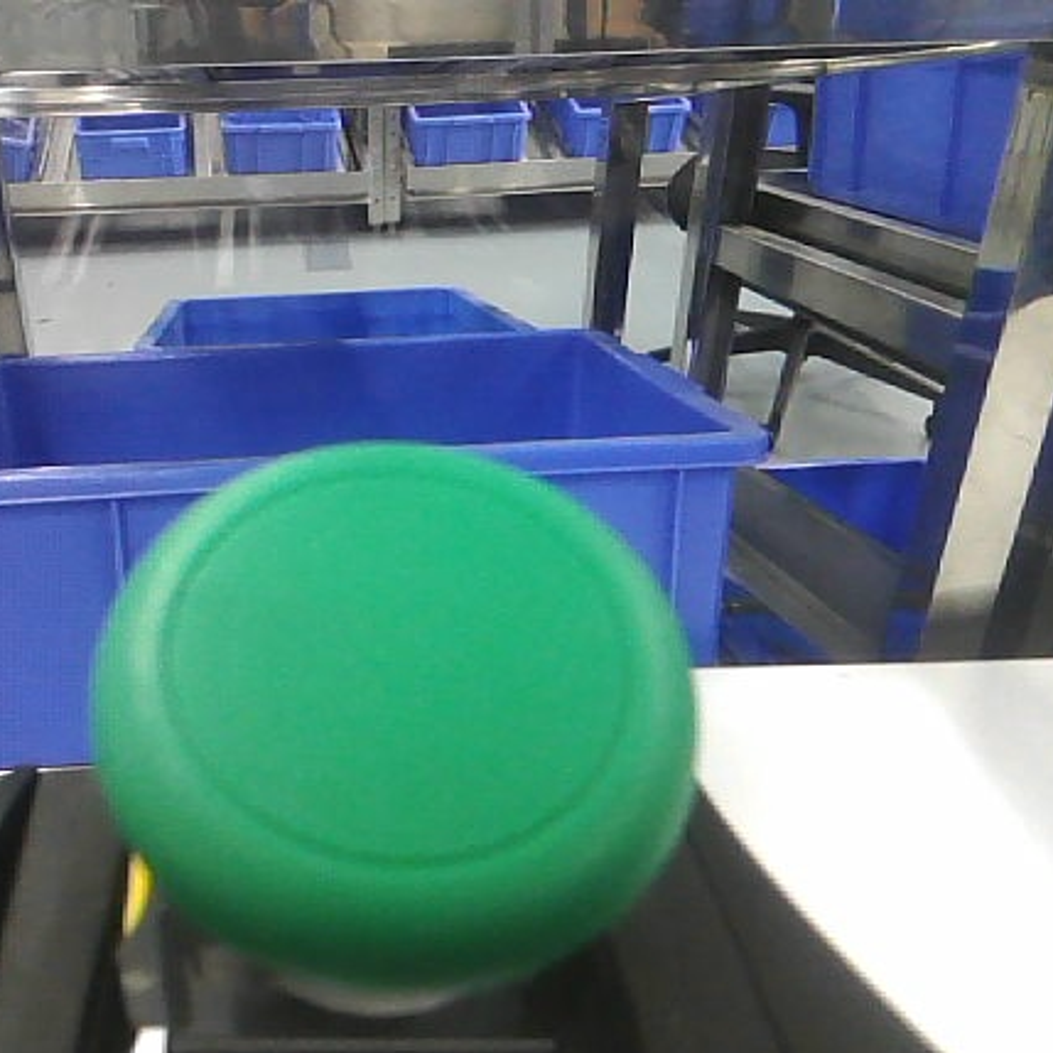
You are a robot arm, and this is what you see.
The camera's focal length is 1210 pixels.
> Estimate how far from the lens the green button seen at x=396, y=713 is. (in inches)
It's roughly 3.0 in from the lens.
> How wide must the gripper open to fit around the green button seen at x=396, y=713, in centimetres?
Around 4.0 cm, I'd say.
